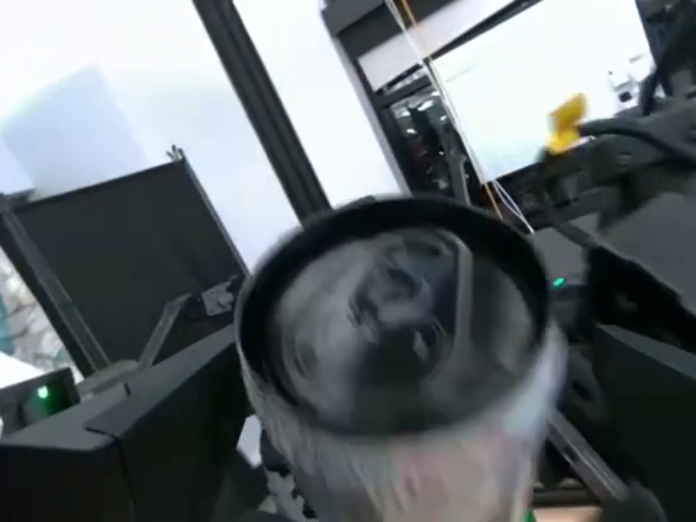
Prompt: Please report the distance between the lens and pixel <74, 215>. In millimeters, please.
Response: 2004

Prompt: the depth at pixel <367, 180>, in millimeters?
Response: 3624

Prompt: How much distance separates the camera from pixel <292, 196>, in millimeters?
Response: 553

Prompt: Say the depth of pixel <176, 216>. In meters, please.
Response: 2.400

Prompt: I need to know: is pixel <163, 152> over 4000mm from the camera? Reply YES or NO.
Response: NO

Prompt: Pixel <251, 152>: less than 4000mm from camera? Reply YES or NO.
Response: YES

